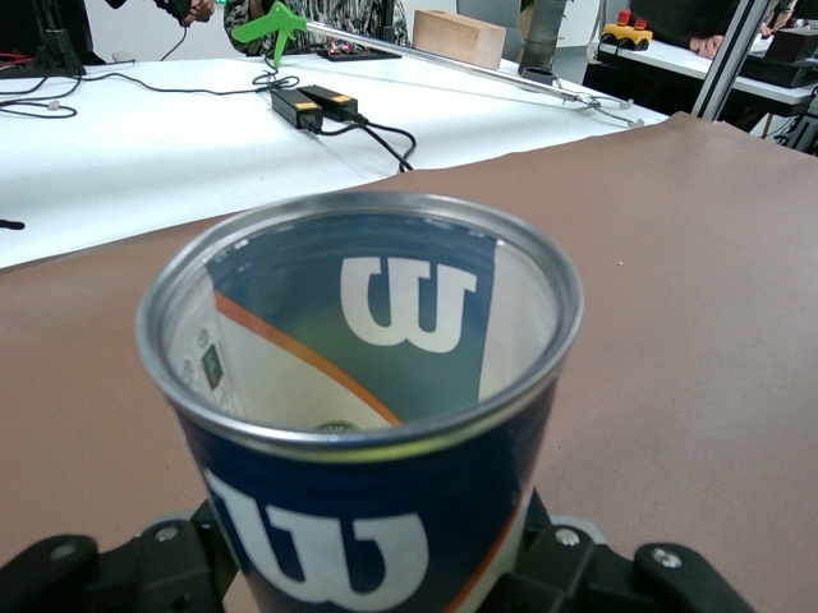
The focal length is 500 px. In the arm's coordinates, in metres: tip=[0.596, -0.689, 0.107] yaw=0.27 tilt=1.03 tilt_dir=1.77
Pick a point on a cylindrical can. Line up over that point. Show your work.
Cylindrical can: pixel (353, 350)
Where the gripper would land: (381, 498)
Error right in the image ≈ -0.012 m
Error up in the image ≈ 0.013 m
Image right, in the arm's axes = (cos(yaw), sin(yaw)) = (cos(0.27), sin(0.27)) = (0.964, 0.267)
Image up, in the arm's axes = (-sin(yaw), cos(yaw)) = (-0.267, 0.964)
Move = error right × image right + error up × image up = -0.012 × (0.964, 0.267) + 0.013 × (-0.267, 0.964) = (-0.015, 0.009) m
Target = tip + move = (0.596, -0.689) + (-0.015, 0.009) = (0.581, -0.680) m
Length of the move = √((-0.015)² + 0.009²) = 0.017 m
Lined up before the move (within 0.02 m)? 0.017 < 0.02, so yes
